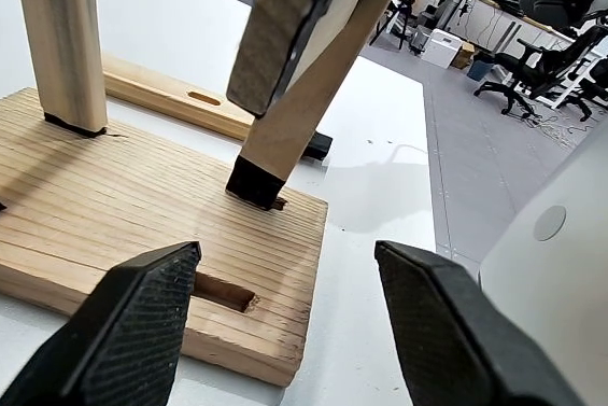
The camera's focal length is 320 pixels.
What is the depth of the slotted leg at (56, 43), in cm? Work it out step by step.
Physical size ≈ 3.7 cm
Endpoints: (30, 46), (98, 39)
Apparent size = sqrt((98 - 30)^2 + (46 - 39)^2) = 68 px
Distance = focal length * physical size / apparent size = 320 * 3.7 / 68 = 17.4 cm
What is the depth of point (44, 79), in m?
0.196
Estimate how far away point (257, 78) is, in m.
0.091
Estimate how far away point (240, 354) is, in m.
0.152
